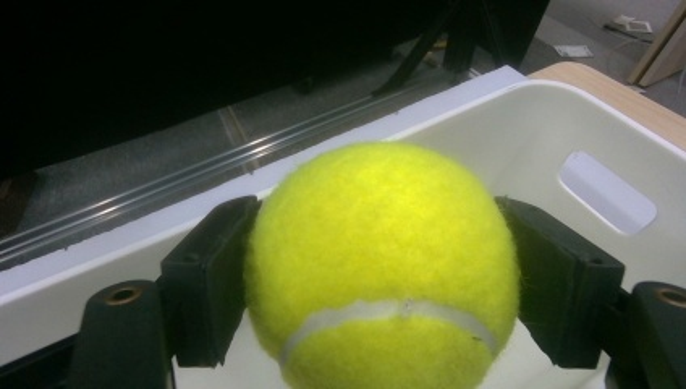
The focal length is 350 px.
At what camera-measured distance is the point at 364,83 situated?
4.637ft

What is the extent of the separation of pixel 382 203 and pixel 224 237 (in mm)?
35

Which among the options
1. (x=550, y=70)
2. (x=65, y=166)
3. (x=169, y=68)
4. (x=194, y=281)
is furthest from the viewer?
(x=65, y=166)

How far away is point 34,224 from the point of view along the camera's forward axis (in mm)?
1065

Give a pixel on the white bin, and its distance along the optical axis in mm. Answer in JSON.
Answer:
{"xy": [567, 138], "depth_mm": 157}

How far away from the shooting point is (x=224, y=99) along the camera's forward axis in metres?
1.188

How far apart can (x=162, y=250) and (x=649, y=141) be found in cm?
17.8

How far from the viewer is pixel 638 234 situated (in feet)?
0.469

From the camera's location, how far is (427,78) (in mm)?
1410

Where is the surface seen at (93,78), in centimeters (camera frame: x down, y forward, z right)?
(-31.2, 94.3, -67.4)

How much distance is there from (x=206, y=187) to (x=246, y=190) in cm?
96.7

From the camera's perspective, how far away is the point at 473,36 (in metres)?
1.261

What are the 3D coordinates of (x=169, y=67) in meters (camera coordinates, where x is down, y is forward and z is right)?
(-0.367, 1.015, -0.503)

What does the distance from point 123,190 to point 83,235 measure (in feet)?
0.580

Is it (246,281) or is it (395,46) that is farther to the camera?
(395,46)

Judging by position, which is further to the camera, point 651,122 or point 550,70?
point 550,70

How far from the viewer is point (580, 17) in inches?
65.14

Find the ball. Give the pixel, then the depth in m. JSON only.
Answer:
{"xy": [381, 260], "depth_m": 0.068}

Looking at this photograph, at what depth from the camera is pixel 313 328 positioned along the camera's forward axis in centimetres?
6.9
